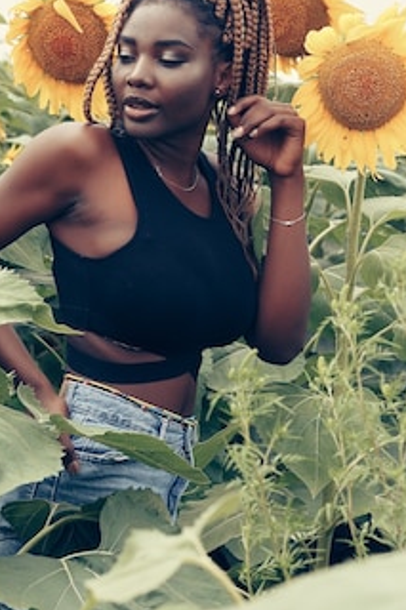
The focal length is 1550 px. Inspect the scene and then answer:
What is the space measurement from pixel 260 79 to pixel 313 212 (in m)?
1.45

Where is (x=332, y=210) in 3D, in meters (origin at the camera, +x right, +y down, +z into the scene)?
(0.31, -0.23, 3.74)

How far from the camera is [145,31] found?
225 centimetres

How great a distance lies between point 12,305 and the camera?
1.80 metres

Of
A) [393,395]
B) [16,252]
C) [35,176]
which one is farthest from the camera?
[16,252]

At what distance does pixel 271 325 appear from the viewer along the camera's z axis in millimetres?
2391

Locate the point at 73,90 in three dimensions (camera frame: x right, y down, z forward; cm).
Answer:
(-23, -37, 270)

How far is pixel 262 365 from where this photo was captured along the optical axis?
285 cm

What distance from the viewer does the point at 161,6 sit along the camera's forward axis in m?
2.27

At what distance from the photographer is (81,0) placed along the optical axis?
2706mm

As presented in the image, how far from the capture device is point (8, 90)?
147 inches

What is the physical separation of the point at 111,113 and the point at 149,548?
153cm

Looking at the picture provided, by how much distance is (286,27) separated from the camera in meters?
2.61

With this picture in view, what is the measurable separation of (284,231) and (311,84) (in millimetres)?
267

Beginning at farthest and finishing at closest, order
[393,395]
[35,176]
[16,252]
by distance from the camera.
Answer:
1. [16,252]
2. [35,176]
3. [393,395]

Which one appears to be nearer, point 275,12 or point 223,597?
point 223,597

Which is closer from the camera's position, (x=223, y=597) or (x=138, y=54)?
(x=223, y=597)

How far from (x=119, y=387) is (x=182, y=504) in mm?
359

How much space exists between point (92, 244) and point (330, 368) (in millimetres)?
657

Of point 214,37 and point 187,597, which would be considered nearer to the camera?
point 187,597

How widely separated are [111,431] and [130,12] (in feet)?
2.40

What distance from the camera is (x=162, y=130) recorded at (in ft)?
7.41

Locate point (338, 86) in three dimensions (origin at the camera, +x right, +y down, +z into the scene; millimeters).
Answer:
(214, -345, 2457)
